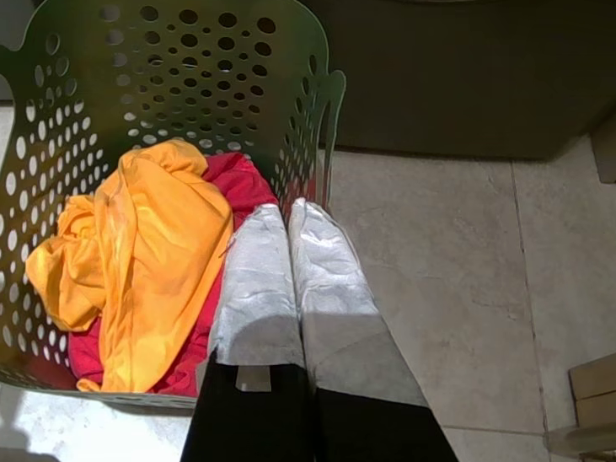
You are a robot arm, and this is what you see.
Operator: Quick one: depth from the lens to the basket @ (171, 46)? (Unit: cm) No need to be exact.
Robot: about 57 cm
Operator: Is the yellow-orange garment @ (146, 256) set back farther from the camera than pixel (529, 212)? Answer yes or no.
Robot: no
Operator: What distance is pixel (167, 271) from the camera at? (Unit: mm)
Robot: about 543 mm
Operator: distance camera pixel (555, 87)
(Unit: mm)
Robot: about 699 mm
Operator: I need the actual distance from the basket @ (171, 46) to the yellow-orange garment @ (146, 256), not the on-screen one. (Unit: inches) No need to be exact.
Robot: about 9 in
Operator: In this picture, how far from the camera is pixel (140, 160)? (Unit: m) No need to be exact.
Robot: about 0.58 m
